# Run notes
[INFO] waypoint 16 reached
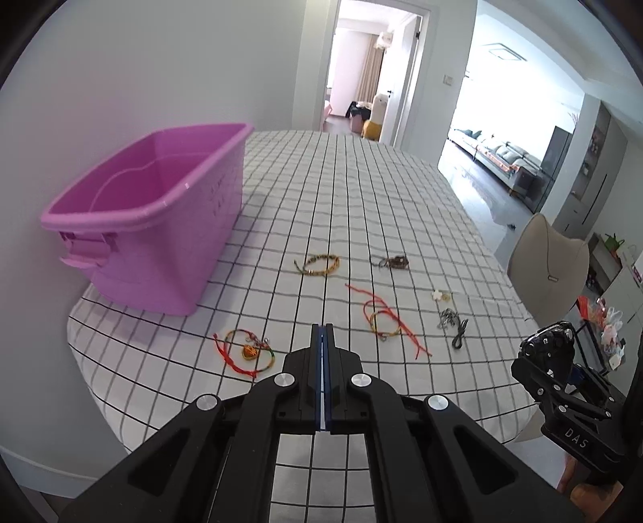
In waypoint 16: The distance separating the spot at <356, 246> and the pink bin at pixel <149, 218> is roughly 0.361 m.
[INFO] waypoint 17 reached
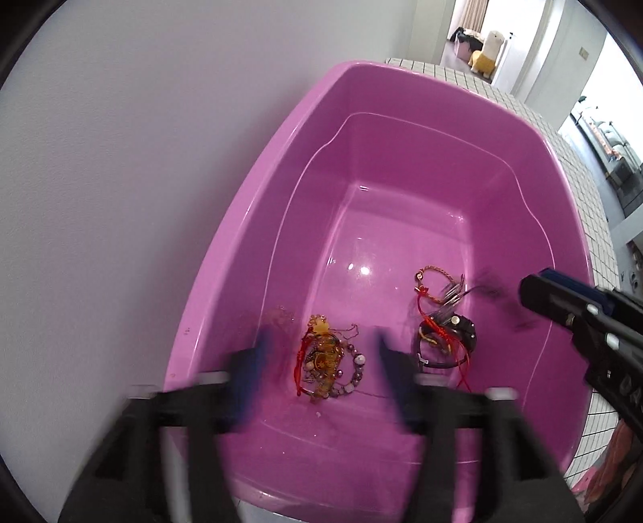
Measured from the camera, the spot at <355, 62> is 0.188 m away.
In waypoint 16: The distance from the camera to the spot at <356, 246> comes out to 0.461 m.
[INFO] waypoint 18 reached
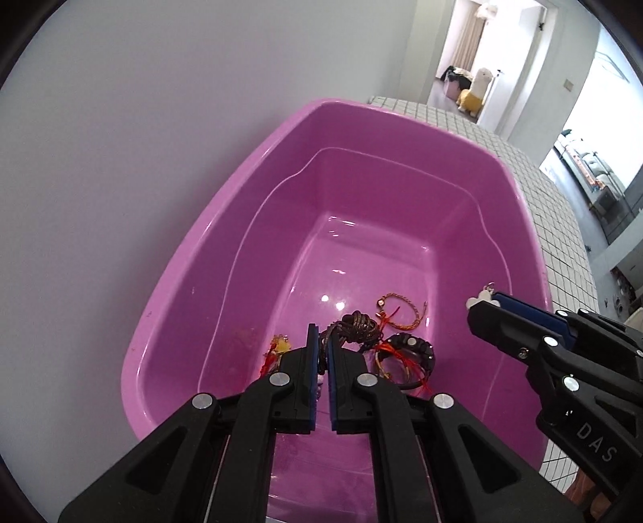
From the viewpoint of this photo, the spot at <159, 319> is 0.103 m away.
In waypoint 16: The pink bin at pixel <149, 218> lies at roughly 0.166 m from the camera.
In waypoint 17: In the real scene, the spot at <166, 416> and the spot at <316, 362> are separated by 0.200 m, point to point.
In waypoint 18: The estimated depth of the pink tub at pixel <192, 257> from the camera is 0.123 m.
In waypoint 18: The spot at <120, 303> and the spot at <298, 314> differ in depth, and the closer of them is the spot at <120, 303>.
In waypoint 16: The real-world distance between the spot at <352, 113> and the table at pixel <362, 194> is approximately 4.297 m.
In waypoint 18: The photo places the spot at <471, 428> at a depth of 0.049 m.
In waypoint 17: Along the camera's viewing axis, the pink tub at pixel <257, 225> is 0.126 m out.
